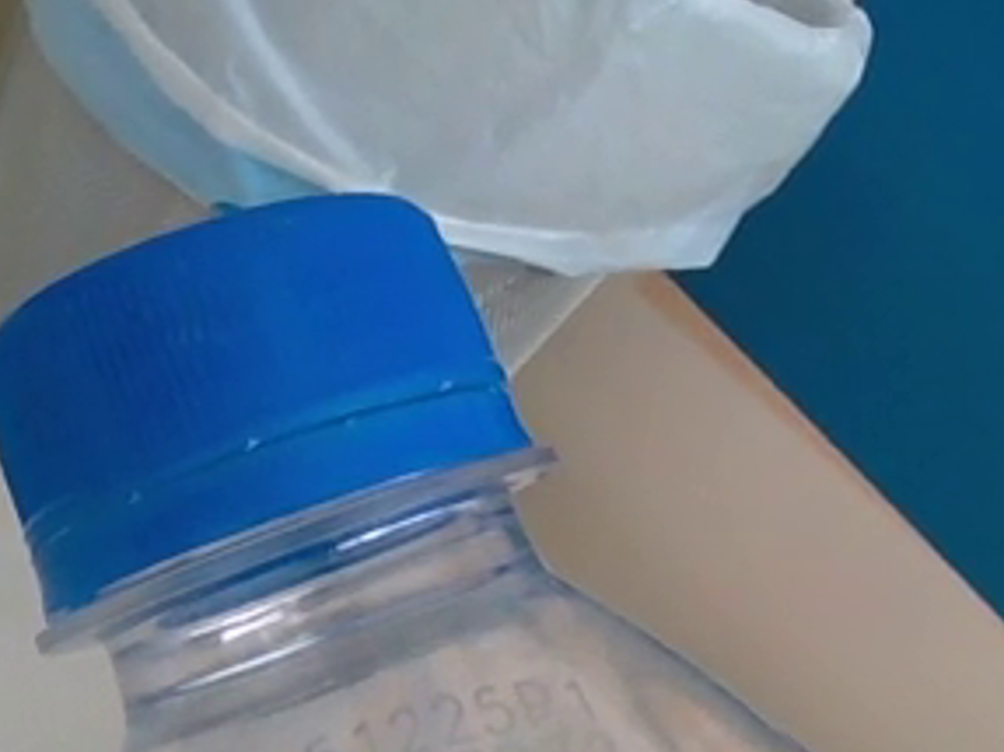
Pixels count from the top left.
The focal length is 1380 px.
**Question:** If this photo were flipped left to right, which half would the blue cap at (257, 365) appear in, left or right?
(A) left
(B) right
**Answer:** B

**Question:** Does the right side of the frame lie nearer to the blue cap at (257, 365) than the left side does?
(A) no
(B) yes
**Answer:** A

